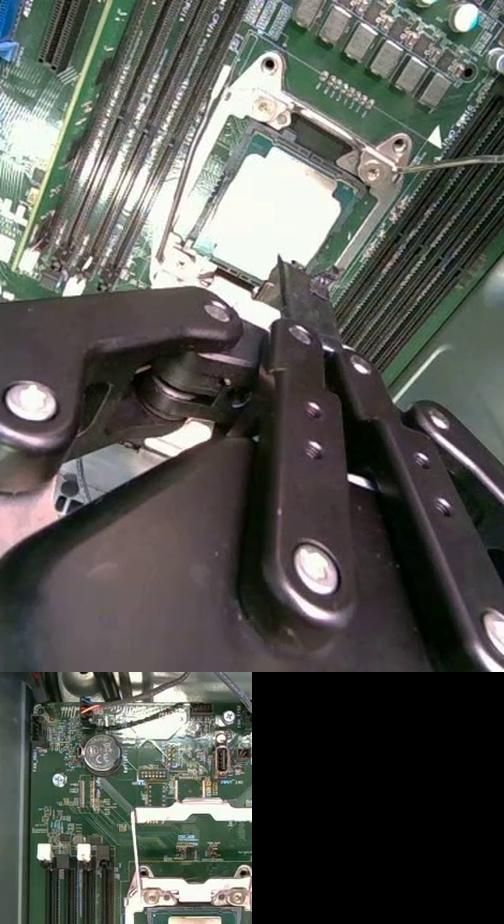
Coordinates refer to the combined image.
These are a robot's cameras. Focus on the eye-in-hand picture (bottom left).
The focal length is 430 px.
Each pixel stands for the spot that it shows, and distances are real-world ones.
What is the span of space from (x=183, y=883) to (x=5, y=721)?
12.2 centimetres

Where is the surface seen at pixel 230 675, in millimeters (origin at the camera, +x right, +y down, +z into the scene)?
(63, -73, 255)

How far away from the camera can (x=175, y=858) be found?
0.23m

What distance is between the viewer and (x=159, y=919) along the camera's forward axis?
0.22 metres

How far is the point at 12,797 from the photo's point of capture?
0.746 ft

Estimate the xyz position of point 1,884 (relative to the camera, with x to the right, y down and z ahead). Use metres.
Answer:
(-0.060, 0.042, 0.211)

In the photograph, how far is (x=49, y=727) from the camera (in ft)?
0.81

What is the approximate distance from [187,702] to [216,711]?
1.7cm

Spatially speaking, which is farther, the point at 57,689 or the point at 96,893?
the point at 57,689

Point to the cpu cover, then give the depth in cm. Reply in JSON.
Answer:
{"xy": [200, 806], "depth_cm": 17.9}

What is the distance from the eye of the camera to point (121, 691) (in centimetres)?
26.3

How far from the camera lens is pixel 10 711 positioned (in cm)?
22.8

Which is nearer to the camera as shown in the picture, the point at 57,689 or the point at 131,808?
the point at 131,808

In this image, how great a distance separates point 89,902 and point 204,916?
62mm

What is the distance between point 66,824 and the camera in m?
0.24

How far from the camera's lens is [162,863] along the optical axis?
0.23 metres

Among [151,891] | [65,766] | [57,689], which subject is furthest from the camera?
[57,689]
